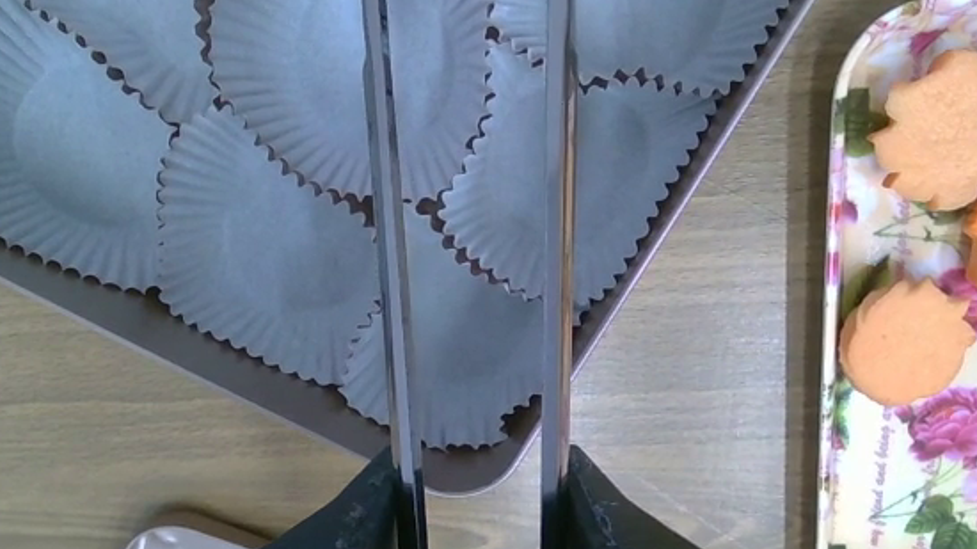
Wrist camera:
After spinning the image a half circle, would the tray at (132, 318) lie left or right of centre?
Right.
If the gripper pulled the orange cookie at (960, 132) sideways toward itself, which way would the orange cookie slide, right or left, from the camera's view?
Left.
Moving the orange cookie which way, right or left, would make it more off-centre in the picture?
Right.
